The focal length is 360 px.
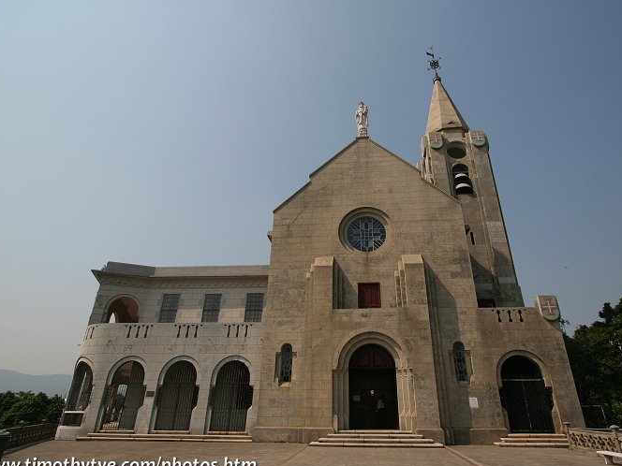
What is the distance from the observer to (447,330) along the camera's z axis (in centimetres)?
1709

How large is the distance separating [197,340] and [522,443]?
16125 mm

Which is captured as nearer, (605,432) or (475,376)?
(605,432)

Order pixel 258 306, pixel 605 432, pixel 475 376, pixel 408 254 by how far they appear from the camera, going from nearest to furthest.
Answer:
pixel 605 432
pixel 475 376
pixel 408 254
pixel 258 306

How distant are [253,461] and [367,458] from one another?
372 centimetres

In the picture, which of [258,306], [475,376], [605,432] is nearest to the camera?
[605,432]

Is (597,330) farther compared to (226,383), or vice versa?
(597,330)

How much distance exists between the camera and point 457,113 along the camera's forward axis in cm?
2781

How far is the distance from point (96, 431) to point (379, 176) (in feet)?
66.0

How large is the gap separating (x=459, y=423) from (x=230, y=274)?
15.5 m

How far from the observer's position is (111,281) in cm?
2371

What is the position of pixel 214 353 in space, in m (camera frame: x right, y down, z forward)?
(-5.02, 6.31, 19.05)

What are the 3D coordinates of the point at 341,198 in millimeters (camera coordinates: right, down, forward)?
(1851, -2019, 20962)

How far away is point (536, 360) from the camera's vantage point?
52.8ft

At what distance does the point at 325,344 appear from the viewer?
16844 millimetres

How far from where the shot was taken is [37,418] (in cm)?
3453

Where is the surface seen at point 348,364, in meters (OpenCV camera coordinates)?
(1.78, 6.20, 16.67)

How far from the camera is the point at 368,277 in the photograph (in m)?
18.8

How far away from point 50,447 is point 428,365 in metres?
16.5

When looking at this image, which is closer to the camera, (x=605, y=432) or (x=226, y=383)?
(x=605, y=432)

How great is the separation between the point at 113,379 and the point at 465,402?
60.4 ft

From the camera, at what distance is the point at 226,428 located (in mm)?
19023

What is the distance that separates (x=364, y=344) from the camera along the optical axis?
17.0m
